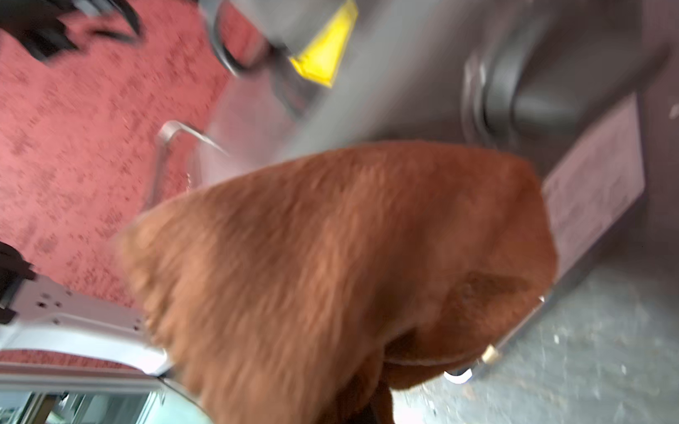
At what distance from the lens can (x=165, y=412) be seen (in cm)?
64.5

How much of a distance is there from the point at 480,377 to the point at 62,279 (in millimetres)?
777

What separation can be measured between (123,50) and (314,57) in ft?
2.23

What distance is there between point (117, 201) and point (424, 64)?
73.0 cm

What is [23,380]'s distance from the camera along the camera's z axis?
1.668 feet

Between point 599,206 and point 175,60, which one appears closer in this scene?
point 599,206

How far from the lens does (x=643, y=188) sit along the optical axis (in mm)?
216

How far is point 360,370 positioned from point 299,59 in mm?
104

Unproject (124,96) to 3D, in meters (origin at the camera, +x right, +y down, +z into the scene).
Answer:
(-0.465, -0.231, 0.560)

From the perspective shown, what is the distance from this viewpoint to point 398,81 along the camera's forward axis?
78 millimetres

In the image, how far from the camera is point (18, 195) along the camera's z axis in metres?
0.49

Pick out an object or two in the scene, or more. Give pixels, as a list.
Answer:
- brown cloth [332,273]

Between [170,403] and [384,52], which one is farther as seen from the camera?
[170,403]

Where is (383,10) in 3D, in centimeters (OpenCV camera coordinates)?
(1.2, -5.4, 8.1)

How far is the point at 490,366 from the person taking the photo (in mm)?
272

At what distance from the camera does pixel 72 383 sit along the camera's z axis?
1.833 feet

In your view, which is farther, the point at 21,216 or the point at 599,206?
the point at 21,216

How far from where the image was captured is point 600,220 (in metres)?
0.20
